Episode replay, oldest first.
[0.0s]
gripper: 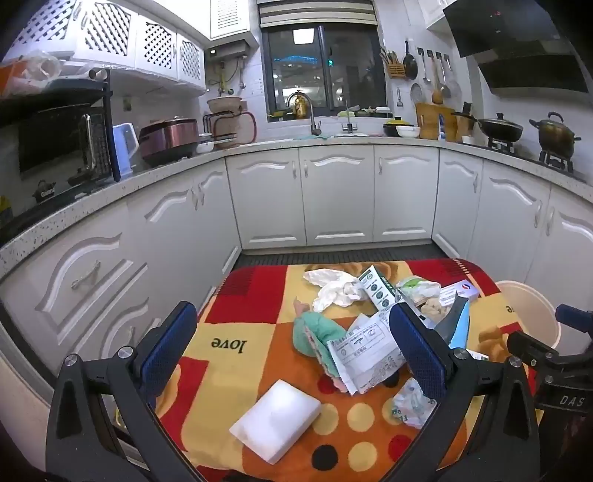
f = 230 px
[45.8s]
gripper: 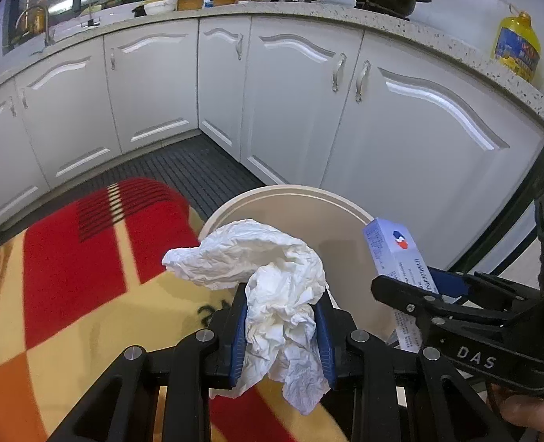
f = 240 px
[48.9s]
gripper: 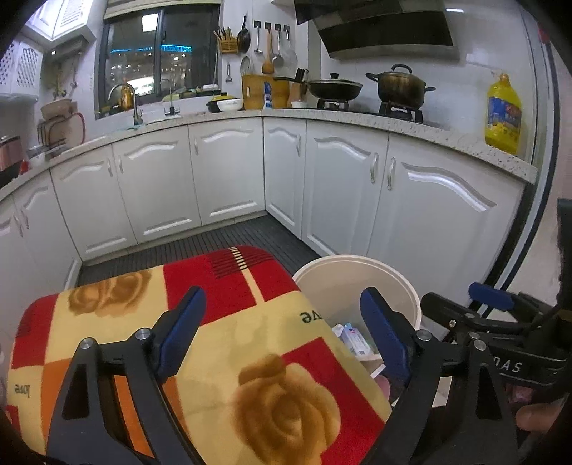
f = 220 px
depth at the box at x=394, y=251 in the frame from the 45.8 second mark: 15.9 cm
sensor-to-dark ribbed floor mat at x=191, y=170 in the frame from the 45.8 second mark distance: 110.5 cm
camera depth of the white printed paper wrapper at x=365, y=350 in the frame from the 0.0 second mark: 22.2 cm
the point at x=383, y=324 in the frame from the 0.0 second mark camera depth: 22.8 cm
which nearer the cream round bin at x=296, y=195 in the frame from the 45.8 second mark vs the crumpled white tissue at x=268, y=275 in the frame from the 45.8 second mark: The crumpled white tissue
